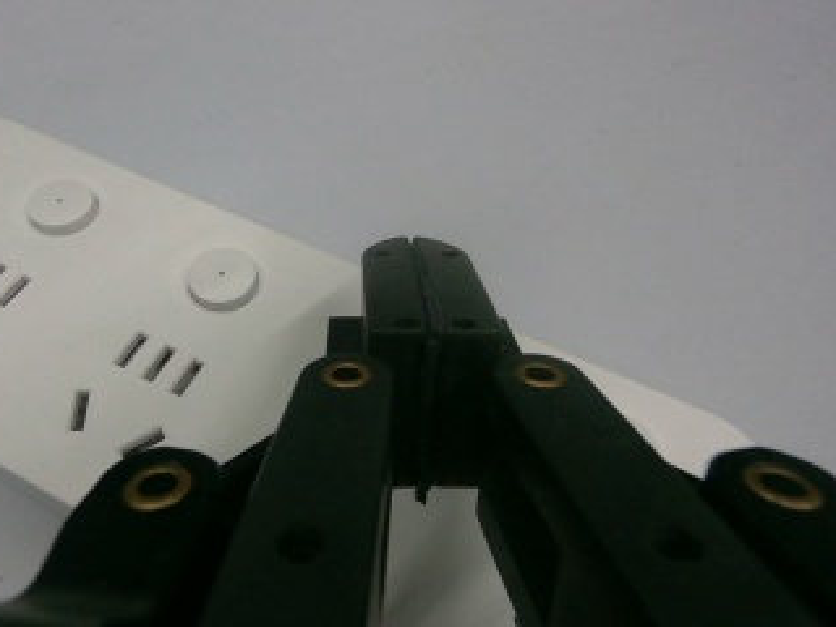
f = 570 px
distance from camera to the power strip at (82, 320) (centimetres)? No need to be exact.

11 cm.

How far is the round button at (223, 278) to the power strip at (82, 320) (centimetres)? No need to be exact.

3 cm.

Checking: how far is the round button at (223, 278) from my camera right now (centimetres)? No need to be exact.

12 cm.

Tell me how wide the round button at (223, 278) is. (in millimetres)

14 mm.

